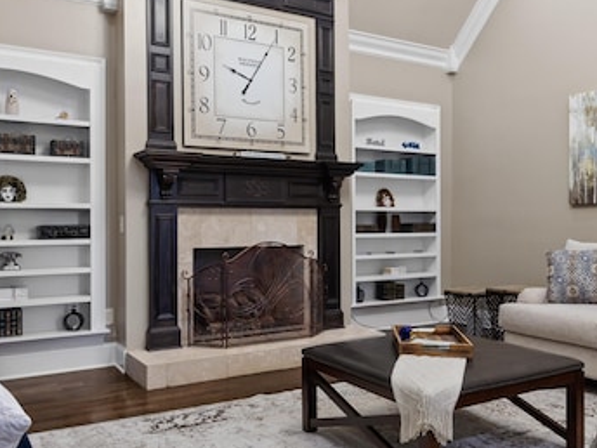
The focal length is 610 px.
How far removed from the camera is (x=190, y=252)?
15.4 ft

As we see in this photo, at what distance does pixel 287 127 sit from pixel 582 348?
282cm

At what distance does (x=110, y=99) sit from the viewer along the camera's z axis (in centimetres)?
482

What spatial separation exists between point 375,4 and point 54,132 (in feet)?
10.1

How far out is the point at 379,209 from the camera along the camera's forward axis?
595 centimetres

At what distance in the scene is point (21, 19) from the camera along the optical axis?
15.0ft

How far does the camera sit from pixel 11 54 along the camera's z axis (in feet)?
14.7

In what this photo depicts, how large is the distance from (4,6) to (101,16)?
2.20 feet

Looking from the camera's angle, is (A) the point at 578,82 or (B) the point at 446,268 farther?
(B) the point at 446,268

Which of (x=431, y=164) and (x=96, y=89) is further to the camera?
(x=431, y=164)

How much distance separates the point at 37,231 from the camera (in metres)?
4.68

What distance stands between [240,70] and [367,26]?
1614 mm

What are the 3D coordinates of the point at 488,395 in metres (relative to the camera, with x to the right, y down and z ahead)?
(0.78, 0.70, 2.44)

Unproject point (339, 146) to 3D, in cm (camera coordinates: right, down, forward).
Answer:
(37, -69, 539)

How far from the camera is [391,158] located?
620 cm

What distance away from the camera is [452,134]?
6527mm

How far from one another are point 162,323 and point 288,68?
2.33 m

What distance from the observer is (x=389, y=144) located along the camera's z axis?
6335 millimetres

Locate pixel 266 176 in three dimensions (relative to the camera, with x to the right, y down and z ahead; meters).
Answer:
(-0.25, -0.39, 4.94)

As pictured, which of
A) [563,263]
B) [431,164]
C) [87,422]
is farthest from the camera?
[431,164]

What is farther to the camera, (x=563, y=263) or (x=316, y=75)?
(x=316, y=75)

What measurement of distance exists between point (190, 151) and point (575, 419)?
320 centimetres

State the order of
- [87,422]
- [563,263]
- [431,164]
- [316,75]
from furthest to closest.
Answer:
[431,164]
[316,75]
[563,263]
[87,422]
